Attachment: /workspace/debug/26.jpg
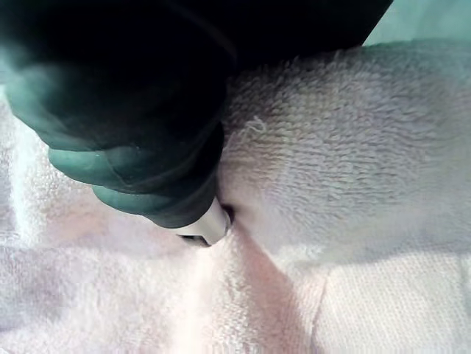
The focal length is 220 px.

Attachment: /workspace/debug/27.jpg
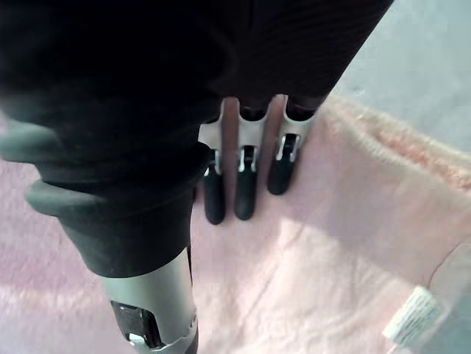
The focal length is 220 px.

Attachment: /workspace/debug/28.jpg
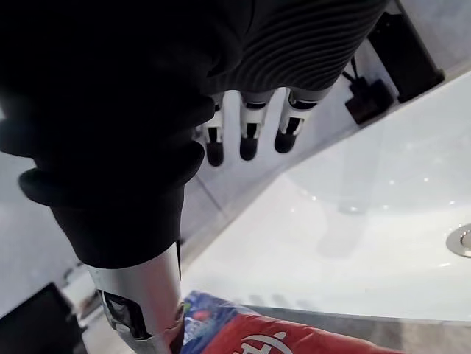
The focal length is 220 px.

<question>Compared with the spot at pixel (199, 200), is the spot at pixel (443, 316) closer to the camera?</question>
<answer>yep</answer>
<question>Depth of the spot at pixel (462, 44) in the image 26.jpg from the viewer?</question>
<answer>7.5 centimetres</answer>
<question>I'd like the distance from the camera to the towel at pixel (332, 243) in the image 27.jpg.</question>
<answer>15.5 centimetres</answer>
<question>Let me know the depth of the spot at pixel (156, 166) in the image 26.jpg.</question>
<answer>6.6 centimetres</answer>
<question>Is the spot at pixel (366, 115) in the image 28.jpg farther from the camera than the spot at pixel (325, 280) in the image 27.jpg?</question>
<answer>yep</answer>
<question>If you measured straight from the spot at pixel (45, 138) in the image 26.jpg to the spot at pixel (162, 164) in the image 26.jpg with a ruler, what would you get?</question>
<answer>3.2 centimetres</answer>
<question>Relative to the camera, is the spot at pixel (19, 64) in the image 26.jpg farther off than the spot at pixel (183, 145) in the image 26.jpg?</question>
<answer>nope</answer>
